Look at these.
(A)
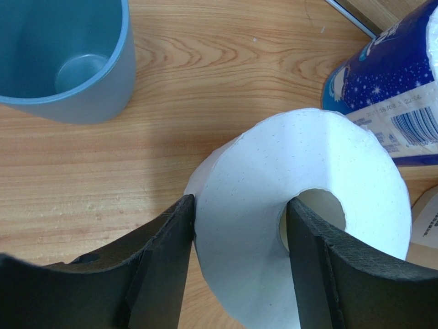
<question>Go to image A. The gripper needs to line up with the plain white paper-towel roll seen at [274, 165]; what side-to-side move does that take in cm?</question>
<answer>1.5 cm to the right</answer>
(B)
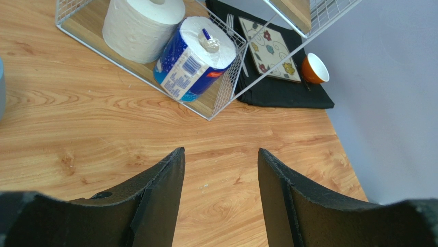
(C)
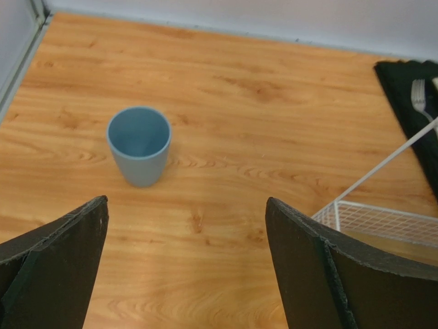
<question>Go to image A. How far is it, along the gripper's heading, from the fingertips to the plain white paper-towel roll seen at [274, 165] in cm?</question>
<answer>0.6 cm</answer>
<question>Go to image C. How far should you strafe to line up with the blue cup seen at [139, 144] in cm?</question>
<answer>7.3 cm to the left</answer>
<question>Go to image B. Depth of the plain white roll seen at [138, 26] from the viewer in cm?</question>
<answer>33.2 cm</answer>
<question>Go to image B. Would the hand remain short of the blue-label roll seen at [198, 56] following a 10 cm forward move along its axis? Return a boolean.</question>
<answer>True</answer>
